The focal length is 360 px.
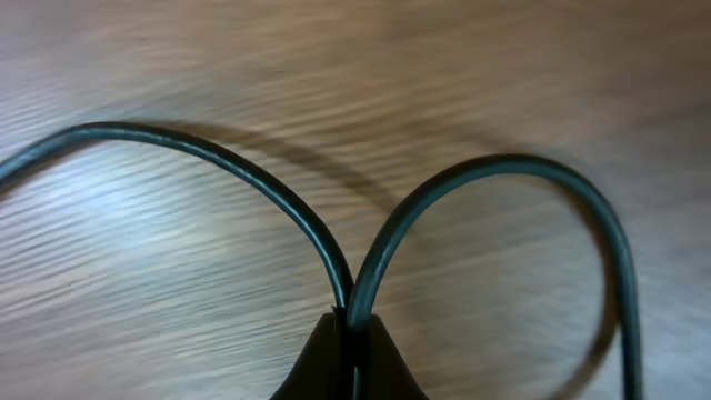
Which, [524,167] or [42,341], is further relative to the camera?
[42,341]

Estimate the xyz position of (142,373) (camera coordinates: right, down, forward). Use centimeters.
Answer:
(-7.8, 6.6, 13.4)

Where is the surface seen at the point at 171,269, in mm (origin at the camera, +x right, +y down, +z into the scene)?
(-64, 25, 127)

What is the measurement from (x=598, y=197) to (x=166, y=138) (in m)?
0.140

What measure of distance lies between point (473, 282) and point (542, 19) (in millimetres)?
87

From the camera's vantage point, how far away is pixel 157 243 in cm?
12.6

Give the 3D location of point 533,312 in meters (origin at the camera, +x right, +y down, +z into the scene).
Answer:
(0.063, 0.039, 0.123)

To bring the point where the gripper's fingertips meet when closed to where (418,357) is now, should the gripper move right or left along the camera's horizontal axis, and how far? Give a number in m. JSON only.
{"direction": "right", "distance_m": 0.024}

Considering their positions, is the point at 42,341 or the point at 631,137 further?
the point at 42,341

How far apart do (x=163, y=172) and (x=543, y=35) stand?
0.431ft

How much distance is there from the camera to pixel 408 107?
0.380 feet

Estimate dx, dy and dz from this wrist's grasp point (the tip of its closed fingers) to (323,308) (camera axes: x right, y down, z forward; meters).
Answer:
(-0.010, 0.004, 0.032)

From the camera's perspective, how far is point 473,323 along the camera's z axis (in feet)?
0.409

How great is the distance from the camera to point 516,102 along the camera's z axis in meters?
0.114

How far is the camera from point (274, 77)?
11.7cm

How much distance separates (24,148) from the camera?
0.124 meters

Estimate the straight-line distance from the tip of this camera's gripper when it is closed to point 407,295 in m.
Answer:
0.035

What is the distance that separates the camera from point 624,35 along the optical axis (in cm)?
11.0

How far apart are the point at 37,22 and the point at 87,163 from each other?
0.048 meters

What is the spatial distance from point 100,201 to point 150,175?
21mm

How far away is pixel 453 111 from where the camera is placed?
11.5cm

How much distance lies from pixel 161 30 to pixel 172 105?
24 mm

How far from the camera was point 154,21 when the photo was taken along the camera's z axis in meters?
0.116

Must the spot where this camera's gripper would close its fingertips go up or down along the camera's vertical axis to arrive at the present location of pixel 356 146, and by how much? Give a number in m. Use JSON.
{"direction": "up", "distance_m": 0.052}
